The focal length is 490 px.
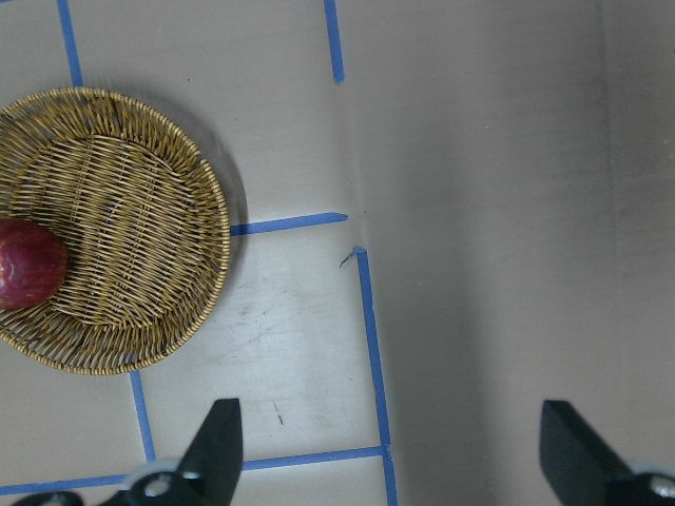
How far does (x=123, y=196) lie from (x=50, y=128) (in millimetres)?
85

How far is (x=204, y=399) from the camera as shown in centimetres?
48.1

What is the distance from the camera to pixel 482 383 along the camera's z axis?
0.47m

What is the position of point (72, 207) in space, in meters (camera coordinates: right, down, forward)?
(-0.252, -0.042, 0.455)

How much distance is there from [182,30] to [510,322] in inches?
15.98

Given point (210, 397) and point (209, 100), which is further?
point (210, 397)

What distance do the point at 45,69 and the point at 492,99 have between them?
409 mm

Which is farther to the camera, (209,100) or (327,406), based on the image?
(327,406)

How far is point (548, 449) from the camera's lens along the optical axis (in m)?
0.14

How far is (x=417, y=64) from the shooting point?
0.44 meters

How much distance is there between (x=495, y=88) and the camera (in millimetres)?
440

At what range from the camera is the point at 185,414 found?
48.3cm

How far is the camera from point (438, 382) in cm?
47.4

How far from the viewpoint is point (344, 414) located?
0.48 metres

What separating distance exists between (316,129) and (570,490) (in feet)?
1.23

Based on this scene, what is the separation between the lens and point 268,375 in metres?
0.48

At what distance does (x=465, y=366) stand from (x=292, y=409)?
17.4 cm

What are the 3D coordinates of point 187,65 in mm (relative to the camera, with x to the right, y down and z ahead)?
(-141, -169, 443)

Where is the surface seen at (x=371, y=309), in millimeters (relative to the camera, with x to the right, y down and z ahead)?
(28, 55, 466)

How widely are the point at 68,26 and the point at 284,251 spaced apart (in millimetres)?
282
